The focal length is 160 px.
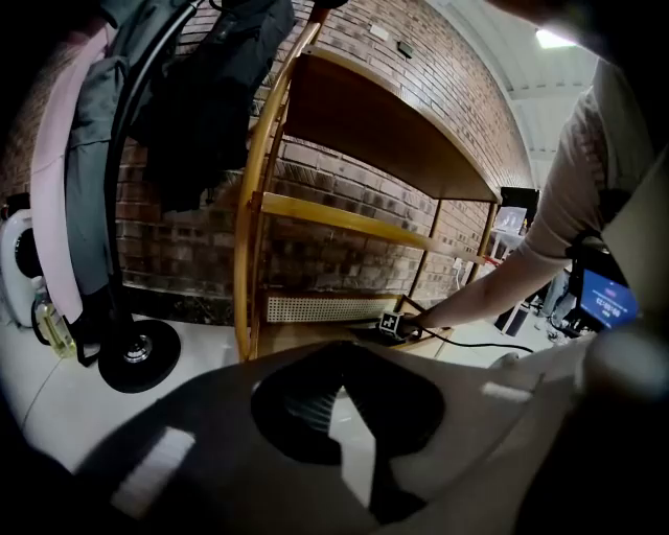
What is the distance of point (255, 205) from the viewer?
157mm

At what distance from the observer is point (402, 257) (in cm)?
75.6

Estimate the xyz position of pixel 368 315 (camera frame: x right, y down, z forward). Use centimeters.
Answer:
(14.3, 22.6, 69.2)

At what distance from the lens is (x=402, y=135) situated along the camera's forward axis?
25.3 cm

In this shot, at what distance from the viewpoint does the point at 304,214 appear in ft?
0.58

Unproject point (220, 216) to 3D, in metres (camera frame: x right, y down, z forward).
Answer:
(-0.363, -0.151, 0.415)

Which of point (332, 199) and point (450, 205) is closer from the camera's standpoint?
point (332, 199)

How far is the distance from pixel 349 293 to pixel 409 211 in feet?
1.53

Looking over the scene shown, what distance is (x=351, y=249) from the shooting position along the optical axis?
63.1 centimetres

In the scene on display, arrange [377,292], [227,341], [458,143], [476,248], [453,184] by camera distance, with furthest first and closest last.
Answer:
[476,248] > [377,292] > [227,341] > [453,184] > [458,143]

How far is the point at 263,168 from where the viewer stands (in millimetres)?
415

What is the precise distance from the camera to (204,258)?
0.43 metres

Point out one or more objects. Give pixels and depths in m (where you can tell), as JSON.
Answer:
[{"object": "wooden shelf", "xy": [365, 126], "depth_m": 0.261}, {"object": "bottle", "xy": [52, 324]}]

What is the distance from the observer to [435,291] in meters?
1.00

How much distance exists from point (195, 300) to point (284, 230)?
41.3 centimetres

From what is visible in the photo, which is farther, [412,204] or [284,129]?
[412,204]

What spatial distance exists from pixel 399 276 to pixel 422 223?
0.977 ft

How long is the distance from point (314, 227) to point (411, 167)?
365 millimetres
